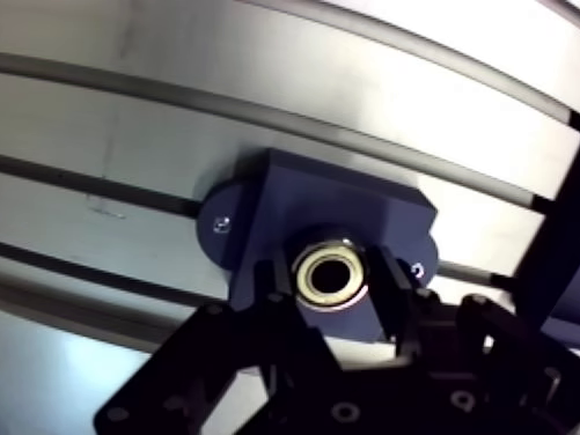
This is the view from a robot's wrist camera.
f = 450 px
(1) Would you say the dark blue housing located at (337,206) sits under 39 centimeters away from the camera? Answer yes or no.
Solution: Yes
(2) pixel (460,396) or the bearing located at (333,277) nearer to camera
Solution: Pixel (460,396)
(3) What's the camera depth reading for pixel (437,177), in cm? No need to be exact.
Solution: 20 centimeters
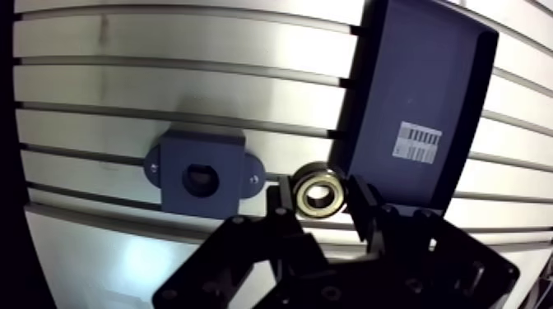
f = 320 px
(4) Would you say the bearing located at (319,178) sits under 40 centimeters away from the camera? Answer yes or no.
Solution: Yes
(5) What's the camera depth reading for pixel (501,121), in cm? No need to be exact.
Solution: 29 centimeters
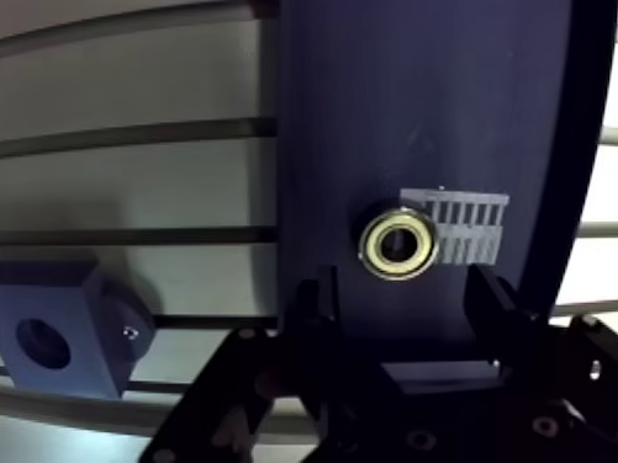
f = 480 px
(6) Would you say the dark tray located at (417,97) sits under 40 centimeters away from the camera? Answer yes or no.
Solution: Yes
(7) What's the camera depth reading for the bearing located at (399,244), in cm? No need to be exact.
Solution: 20 centimeters
